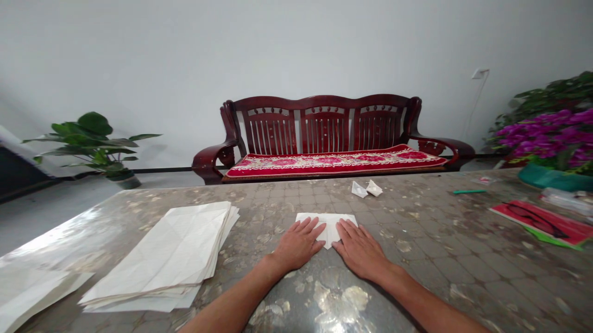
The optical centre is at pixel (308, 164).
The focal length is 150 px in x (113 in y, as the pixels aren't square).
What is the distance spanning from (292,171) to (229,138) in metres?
0.742

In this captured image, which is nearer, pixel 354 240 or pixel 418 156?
pixel 354 240

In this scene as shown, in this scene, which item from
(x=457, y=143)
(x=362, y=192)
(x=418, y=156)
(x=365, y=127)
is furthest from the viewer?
(x=365, y=127)

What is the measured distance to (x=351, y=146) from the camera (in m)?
1.458

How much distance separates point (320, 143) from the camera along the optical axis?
140.3 centimetres

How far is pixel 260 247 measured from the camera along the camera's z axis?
1.208 feet

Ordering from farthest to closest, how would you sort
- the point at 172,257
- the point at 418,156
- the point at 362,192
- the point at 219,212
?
the point at 418,156 → the point at 362,192 → the point at 219,212 → the point at 172,257

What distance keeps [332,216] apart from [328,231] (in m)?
0.061

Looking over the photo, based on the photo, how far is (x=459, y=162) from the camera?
1.000 meters

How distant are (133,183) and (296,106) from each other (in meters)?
2.042

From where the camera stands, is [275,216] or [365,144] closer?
[275,216]

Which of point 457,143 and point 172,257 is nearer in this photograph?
point 172,257

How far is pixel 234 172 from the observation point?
990 millimetres

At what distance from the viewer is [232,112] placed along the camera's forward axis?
47.58 inches

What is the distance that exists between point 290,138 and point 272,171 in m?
0.534

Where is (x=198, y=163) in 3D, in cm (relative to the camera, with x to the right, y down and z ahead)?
(-66.2, -0.8, 88.0)

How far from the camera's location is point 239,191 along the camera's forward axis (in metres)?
0.606

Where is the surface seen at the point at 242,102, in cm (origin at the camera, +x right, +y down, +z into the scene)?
(-54.3, -68.5, 121.4)

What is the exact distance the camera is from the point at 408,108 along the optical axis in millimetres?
1311

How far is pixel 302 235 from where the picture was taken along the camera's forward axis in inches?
14.33

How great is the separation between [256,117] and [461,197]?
4.729 ft

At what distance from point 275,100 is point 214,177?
93.8cm

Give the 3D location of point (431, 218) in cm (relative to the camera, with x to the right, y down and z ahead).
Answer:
(38.2, 22.1, 45.1)
